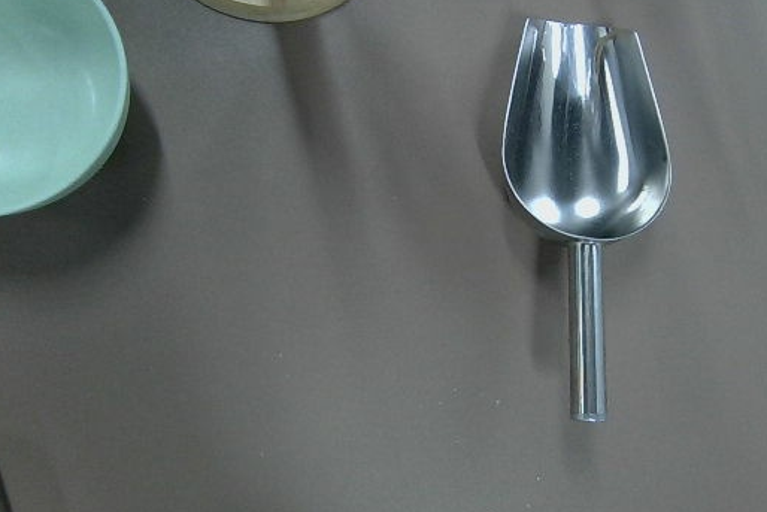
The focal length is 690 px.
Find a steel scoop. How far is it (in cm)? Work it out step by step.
Pixel: (588, 139)
Opposite edges: (586, 24), (586, 421)
Apparent size = 421 − 24 = 397 px
True size ≈ 23.4 cm
Distance = focal length × true size / apparent size = 690 × 23.4 / 397 = 40.7 cm
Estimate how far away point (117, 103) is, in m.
0.334
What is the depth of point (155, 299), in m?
0.380
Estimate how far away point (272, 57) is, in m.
0.403
